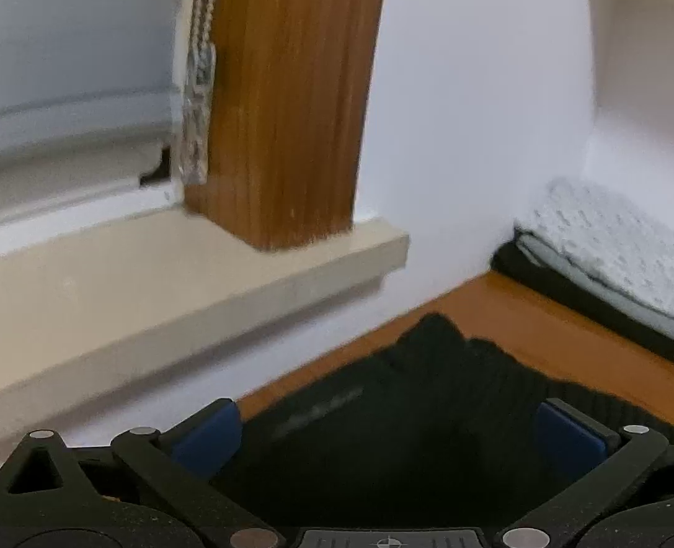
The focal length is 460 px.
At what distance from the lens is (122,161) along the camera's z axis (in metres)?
0.287

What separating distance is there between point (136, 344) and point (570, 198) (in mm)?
605

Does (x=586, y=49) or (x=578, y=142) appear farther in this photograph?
(x=578, y=142)

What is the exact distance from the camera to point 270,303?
0.258 metres

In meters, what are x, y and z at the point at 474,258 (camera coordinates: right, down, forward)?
(0.162, -0.019, 0.537)

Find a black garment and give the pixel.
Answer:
(411,426)

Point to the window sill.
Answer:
(132, 301)

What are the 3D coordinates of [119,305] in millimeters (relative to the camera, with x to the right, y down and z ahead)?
(-111, 15, 217)

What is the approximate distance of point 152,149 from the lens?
0.985 feet

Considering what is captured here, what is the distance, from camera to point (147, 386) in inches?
10.31

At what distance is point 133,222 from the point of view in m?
0.307

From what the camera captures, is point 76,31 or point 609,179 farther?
point 609,179

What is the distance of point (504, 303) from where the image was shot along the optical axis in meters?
0.510

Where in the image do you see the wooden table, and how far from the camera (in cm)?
(597, 357), 43.6 cm

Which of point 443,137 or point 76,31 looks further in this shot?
point 443,137

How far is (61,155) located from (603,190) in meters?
0.753

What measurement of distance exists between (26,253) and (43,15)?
0.478 feet

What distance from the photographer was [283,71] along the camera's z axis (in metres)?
0.235

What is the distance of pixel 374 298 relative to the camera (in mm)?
407

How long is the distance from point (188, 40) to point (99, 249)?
140 mm
